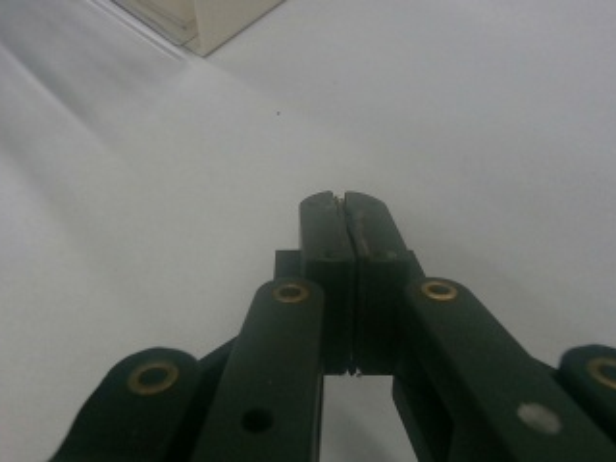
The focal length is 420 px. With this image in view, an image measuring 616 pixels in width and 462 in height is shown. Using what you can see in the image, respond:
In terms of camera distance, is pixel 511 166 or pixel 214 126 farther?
pixel 214 126

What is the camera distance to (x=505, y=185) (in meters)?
0.15

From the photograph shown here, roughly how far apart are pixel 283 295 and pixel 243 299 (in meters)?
0.07

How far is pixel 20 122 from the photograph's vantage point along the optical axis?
0.20 meters

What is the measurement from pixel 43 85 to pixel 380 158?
182 millimetres

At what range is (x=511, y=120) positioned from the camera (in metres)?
0.17

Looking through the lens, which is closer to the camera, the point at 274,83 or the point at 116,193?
the point at 116,193

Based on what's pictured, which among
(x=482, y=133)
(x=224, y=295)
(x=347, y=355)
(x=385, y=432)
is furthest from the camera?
(x=482, y=133)

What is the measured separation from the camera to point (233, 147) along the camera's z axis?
177mm

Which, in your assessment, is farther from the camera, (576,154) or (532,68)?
(532,68)

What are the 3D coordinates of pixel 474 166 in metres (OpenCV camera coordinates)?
(0.063, -0.024, 0.157)

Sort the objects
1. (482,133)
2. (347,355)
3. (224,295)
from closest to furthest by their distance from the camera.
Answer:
(347,355) < (224,295) < (482,133)

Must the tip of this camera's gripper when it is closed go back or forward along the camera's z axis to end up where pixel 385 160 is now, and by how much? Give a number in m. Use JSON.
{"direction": "forward", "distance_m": 0.051}

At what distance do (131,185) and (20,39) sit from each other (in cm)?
15.2

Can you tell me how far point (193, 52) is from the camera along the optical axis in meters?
0.21

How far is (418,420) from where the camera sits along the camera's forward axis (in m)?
0.07

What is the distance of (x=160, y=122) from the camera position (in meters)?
0.19

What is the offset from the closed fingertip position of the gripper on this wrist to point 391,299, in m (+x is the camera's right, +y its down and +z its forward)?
(0.008, 0.005, -0.029)

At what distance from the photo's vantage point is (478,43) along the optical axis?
0.19m

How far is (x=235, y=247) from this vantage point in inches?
5.98

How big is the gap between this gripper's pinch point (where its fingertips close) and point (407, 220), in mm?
47

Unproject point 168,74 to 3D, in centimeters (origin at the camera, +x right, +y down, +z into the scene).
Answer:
(-7.0, -7.9, 21.0)

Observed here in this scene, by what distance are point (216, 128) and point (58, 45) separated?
128mm

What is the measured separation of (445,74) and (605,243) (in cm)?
9.6

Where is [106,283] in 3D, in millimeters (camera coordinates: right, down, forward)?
(-73, 19, 151)

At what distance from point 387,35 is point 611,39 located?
0.10m

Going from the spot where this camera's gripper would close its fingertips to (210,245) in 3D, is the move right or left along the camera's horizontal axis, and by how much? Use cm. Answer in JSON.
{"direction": "left", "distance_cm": 4.5}
